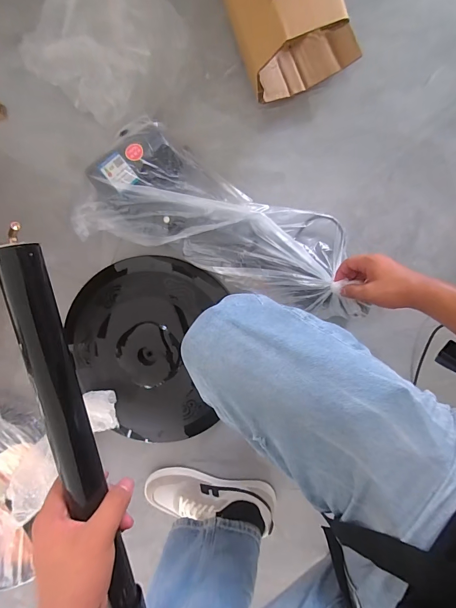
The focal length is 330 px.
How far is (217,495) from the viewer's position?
66.4 cm

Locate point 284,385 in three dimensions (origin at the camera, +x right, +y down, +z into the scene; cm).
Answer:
(6.4, 9.3, 37.9)

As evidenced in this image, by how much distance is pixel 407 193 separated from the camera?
25.28 inches

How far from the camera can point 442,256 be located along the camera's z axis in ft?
2.106

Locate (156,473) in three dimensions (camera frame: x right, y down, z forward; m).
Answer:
(-0.156, 0.371, 0.725)

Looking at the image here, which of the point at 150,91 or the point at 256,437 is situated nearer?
the point at 256,437

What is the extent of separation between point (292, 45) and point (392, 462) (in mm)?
697

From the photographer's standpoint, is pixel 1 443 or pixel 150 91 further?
pixel 1 443

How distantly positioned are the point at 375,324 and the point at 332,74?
0.482 m

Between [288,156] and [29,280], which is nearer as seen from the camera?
[29,280]

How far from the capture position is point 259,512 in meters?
0.644

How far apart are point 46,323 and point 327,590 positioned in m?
0.450

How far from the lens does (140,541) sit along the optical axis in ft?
2.387

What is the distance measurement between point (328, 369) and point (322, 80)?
536 millimetres

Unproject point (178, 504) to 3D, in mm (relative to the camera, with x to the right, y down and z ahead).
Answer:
(-103, 416, 688)

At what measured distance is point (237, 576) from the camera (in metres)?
0.517

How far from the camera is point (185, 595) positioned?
0.483m

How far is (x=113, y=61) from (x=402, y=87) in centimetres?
51.2

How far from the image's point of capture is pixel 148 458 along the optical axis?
2.406 ft

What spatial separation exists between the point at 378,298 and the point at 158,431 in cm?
81.6

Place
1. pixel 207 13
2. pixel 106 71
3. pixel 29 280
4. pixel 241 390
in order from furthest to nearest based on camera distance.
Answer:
1. pixel 207 13
2. pixel 106 71
3. pixel 241 390
4. pixel 29 280

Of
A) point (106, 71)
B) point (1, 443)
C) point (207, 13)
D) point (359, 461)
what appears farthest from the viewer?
point (1, 443)

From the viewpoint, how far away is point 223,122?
647mm
